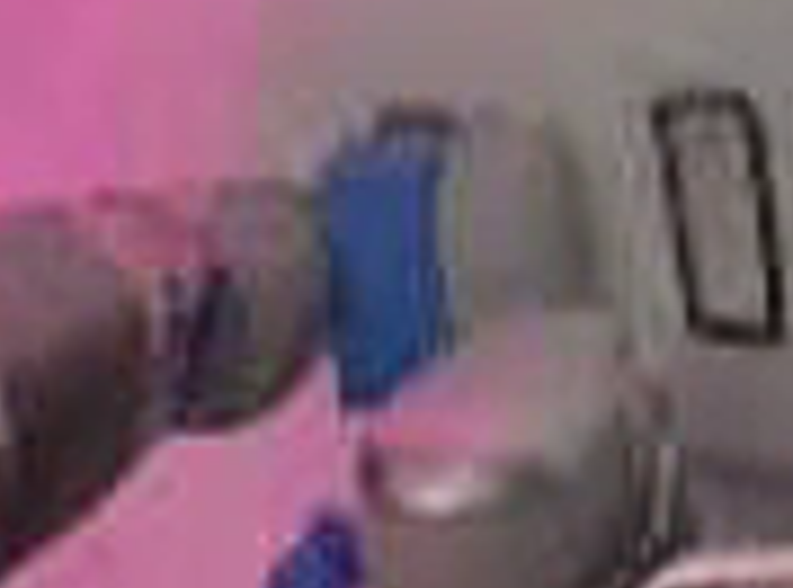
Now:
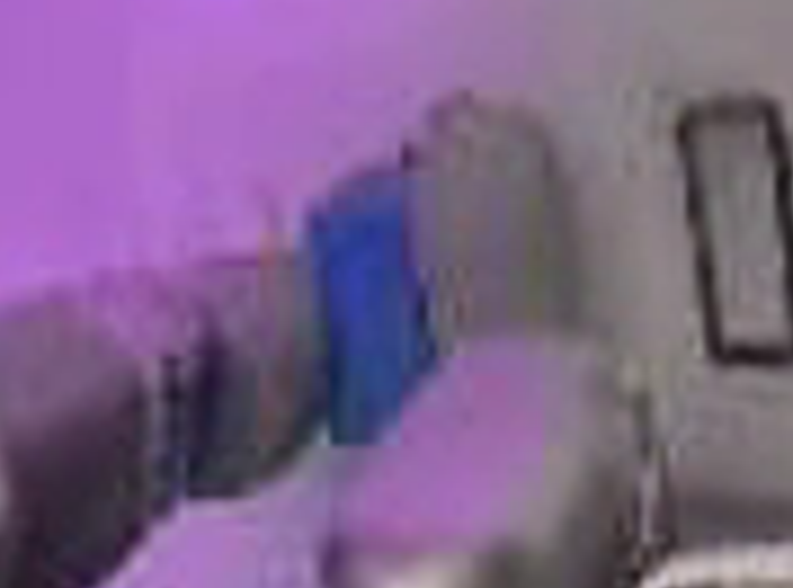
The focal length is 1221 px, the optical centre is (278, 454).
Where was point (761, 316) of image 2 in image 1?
[742, 294]
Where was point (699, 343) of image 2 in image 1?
[680, 317]
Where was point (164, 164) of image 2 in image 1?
[157, 98]
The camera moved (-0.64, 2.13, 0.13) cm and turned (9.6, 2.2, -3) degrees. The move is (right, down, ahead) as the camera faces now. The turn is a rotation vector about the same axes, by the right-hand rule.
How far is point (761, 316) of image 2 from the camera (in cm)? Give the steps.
Match in image 1: (742, 294)
Lens distortion: too large to triangulate
Estimated depth ≈ 12.5 cm
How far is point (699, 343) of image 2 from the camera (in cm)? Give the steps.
Match in image 1: (680, 317)
Lens distortion: too large to triangulate
Estimated depth ≈ 13.1 cm
